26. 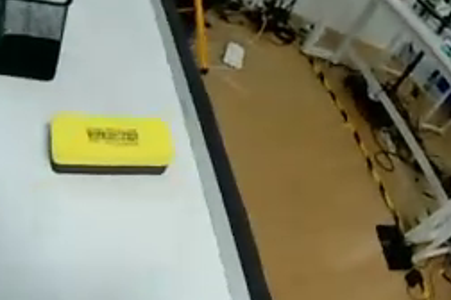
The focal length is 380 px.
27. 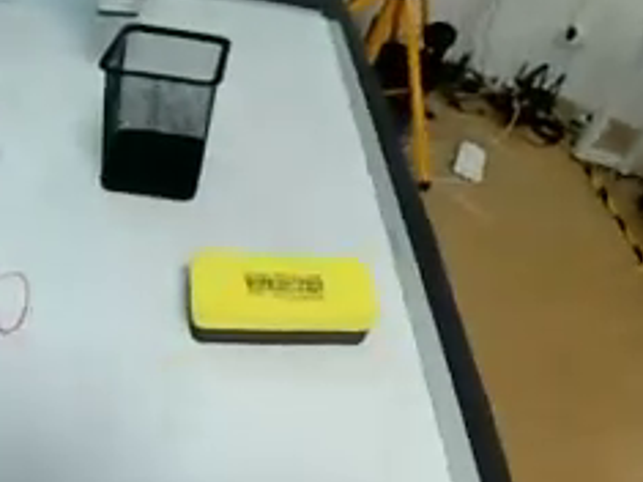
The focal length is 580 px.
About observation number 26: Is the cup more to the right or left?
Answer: Left.
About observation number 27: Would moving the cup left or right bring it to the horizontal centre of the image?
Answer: Right.
